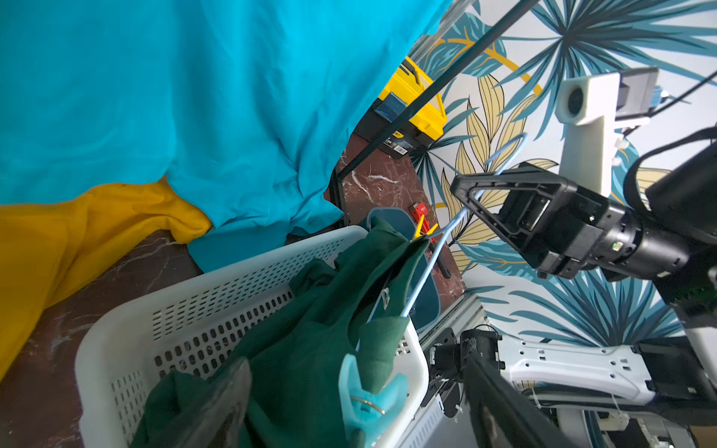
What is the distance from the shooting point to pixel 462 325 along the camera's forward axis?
0.693m

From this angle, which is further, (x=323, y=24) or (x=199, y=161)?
(x=199, y=161)

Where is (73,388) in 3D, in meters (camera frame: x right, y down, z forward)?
(-0.269, 0.146, 0.237)

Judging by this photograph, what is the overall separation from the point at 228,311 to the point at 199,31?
0.293 metres

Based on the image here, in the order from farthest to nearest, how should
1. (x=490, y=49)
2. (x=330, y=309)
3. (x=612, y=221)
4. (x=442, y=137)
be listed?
1. (x=442, y=137)
2. (x=490, y=49)
3. (x=330, y=309)
4. (x=612, y=221)

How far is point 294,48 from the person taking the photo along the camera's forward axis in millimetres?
197

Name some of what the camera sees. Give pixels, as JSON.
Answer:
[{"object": "teal clothespin", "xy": [363, 396]}, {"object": "pale hanger", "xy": [427, 271]}]

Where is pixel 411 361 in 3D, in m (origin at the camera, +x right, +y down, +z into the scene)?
(0.086, 0.209, 0.404)

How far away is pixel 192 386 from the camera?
0.764ft

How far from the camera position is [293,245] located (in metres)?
0.323

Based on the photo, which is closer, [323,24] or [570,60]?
[323,24]

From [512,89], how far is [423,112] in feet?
0.829

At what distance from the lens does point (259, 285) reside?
33.8 cm

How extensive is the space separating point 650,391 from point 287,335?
0.513 metres

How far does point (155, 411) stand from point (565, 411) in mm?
974

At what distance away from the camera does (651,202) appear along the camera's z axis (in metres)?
0.214

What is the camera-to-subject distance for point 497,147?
2.307 feet

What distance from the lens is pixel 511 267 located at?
72.5cm
